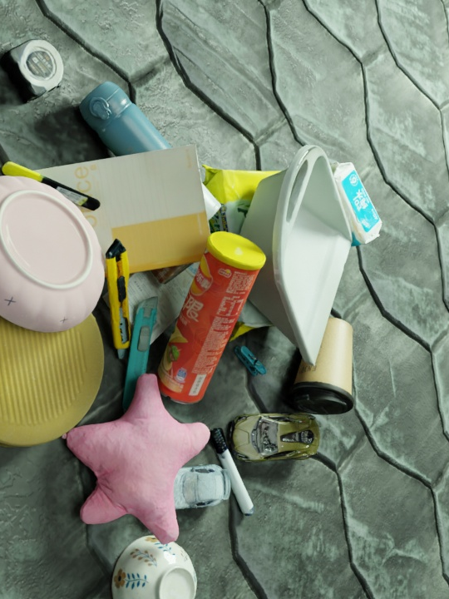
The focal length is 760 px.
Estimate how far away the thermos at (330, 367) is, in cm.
112.5
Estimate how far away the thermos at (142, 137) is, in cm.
98.2
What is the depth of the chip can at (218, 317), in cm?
93.2
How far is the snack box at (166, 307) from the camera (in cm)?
100.6
